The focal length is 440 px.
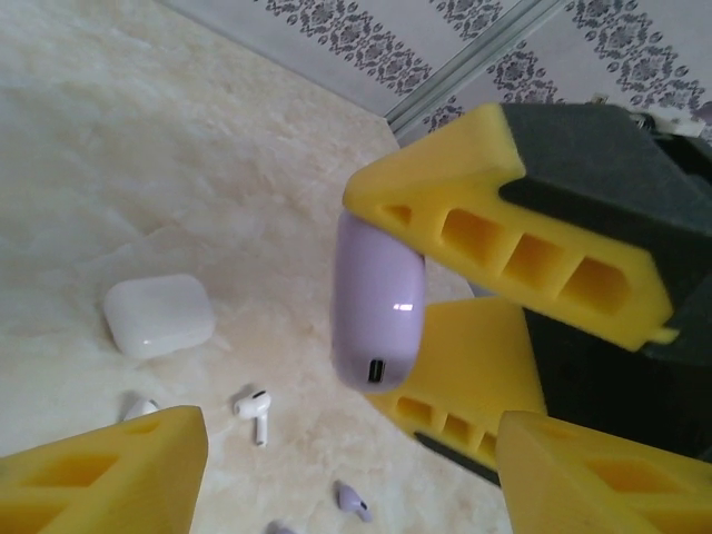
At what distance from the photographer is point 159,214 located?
296mm

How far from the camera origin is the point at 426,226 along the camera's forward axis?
8.7 cm

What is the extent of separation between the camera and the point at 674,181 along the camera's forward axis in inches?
2.99

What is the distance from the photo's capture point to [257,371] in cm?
29.3

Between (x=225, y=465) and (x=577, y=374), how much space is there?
20.3cm

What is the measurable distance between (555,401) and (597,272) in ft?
0.138

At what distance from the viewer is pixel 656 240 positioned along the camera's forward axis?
0.225ft

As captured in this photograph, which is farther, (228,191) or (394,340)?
(228,191)

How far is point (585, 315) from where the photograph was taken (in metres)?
0.080

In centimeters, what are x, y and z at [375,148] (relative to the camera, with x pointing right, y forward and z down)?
(4.0, 65.2, -18.2)

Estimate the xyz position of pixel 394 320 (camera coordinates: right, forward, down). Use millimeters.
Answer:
(10, 92, 10)

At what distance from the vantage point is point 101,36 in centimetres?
33.6

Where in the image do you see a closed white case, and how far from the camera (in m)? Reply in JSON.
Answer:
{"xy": [158, 314], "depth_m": 0.238}

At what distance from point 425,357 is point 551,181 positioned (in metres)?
0.059

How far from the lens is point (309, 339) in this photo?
1.136 ft

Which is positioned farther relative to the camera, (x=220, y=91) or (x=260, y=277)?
(x=220, y=91)

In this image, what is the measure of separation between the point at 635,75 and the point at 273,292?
59.7cm

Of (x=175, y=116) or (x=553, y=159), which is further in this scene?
(x=175, y=116)
